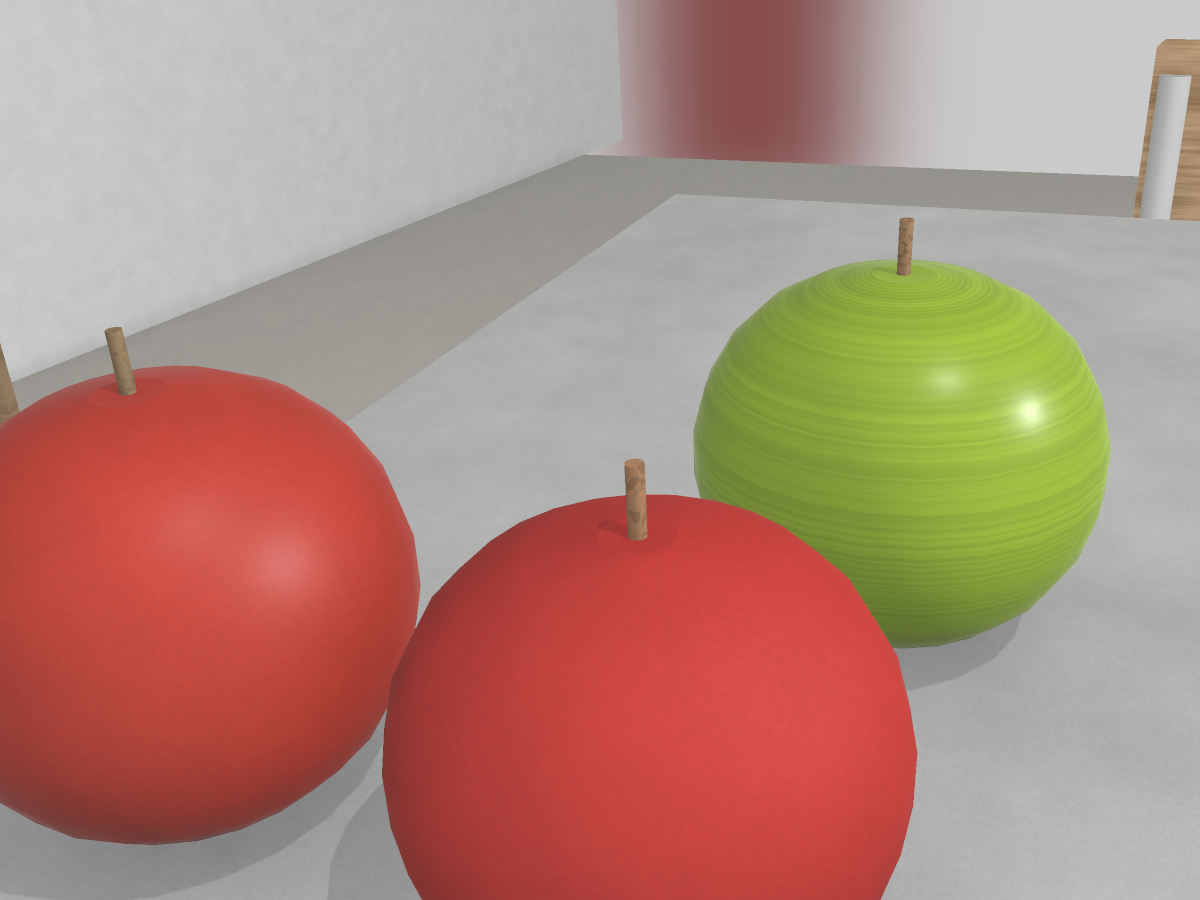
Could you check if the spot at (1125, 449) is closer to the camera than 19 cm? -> Nope
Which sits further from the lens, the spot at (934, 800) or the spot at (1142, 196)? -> spot at (1142, 196)
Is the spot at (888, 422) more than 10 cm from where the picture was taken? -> Yep
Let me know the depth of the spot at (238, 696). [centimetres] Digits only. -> 16.8
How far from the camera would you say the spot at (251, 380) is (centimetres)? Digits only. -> 19.7
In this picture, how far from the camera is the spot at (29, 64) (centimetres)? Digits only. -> 276.9
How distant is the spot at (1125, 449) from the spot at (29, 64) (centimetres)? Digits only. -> 298.4
